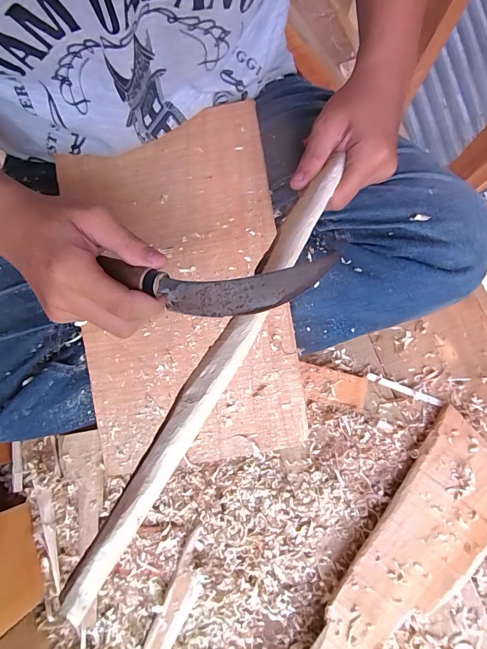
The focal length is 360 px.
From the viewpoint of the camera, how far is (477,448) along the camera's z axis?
1.522ft

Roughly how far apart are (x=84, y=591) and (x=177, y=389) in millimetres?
212

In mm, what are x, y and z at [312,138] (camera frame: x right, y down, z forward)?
(54, -146, 284)

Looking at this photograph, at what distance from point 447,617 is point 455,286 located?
41.8 centimetres

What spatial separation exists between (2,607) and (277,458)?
34.0 centimetres

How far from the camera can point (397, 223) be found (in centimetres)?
29.6

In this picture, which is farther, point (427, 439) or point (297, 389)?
point (427, 439)

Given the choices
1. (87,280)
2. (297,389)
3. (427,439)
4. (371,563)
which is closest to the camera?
(87,280)

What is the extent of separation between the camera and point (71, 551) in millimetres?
457

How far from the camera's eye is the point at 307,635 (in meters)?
0.439

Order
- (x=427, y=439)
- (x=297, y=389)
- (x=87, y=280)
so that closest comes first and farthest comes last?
(x=87, y=280) < (x=297, y=389) < (x=427, y=439)

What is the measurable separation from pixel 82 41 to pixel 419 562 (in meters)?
0.598

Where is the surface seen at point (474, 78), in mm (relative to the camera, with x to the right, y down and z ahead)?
(1032, -1100, 1614)

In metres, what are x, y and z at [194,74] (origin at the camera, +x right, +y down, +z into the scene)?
(-0.039, -0.198, 0.286)

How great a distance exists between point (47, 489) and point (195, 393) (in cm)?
40.9

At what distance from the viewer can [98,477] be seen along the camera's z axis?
468 millimetres

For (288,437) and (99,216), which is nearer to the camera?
(99,216)

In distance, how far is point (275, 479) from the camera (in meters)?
0.482

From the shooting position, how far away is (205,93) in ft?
1.080

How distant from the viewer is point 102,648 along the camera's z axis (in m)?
0.432

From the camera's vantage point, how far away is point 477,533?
43.9 centimetres

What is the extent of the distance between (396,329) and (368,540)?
279 mm

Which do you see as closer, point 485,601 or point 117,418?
point 117,418
